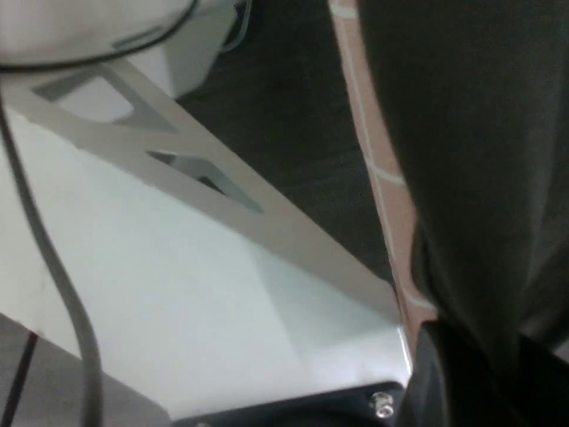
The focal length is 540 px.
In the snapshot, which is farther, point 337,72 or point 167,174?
point 337,72

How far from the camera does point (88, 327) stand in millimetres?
227

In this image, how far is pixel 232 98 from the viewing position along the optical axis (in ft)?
2.755

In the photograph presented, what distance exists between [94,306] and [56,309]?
19 mm

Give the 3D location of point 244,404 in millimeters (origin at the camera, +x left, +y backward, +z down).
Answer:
(16, -211, 75)

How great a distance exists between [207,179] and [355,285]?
0.087 m

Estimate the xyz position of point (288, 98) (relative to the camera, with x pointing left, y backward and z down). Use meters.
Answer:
(-0.006, -0.837, -0.178)

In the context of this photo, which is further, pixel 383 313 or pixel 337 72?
pixel 337 72

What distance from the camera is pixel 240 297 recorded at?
0.690 ft

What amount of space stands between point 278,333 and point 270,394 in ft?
0.081

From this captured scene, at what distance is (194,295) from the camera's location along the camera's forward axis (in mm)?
216

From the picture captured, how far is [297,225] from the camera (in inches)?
9.03

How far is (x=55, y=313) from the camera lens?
231 mm

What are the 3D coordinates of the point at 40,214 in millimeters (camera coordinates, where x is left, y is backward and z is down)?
(108, -235, 1)

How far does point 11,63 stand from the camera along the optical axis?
26.4cm

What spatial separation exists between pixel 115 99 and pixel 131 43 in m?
0.039

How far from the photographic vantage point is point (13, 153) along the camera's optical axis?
0.238m

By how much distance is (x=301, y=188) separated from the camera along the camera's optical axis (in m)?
0.903

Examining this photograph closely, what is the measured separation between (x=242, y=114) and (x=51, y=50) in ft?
1.889

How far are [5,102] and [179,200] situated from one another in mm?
99
